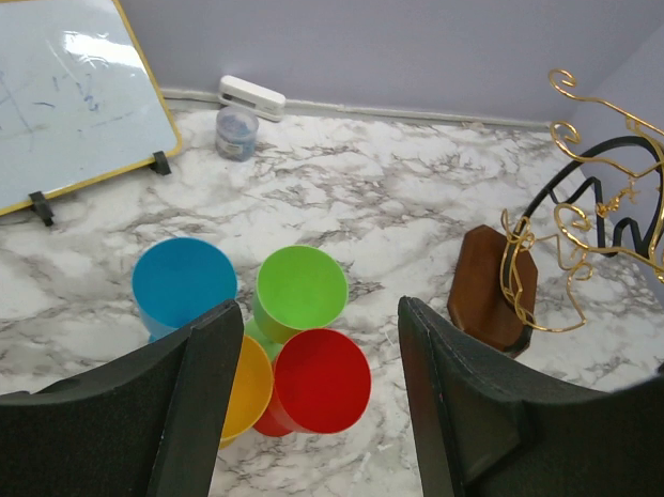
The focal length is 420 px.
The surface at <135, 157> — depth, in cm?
54.0 centimetres
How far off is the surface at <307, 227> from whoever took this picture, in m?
0.606 metres
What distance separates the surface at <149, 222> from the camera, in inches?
21.1 inches
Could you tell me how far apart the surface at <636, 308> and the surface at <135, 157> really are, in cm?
85.1 centimetres
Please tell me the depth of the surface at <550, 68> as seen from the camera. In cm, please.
81.1 centimetres
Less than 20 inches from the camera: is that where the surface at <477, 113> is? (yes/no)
no
